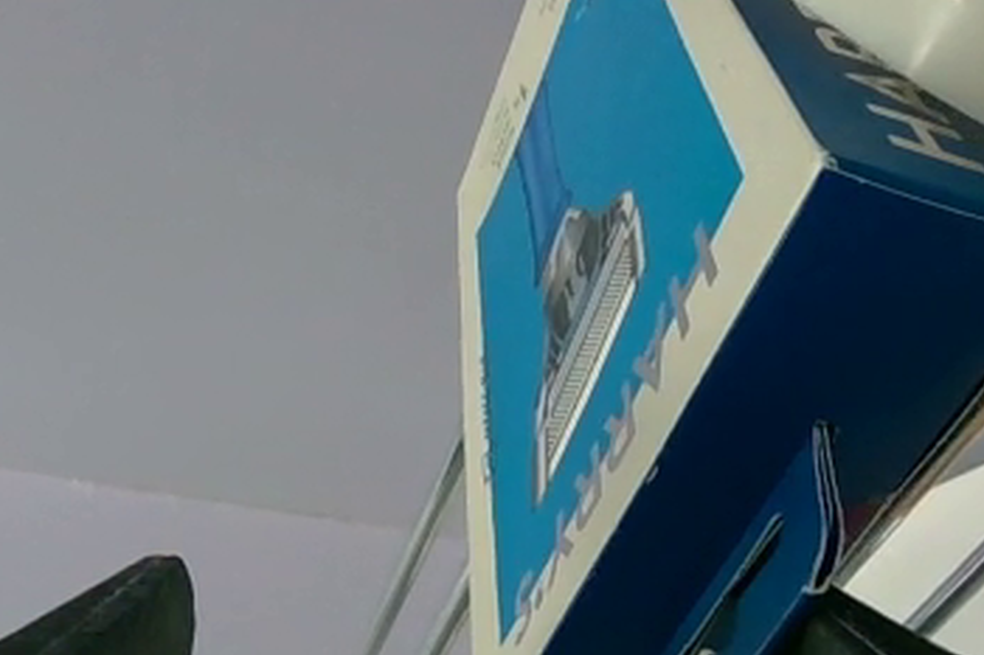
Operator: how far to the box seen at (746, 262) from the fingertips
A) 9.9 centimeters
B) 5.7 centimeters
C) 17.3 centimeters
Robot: B) 5.7 centimeters
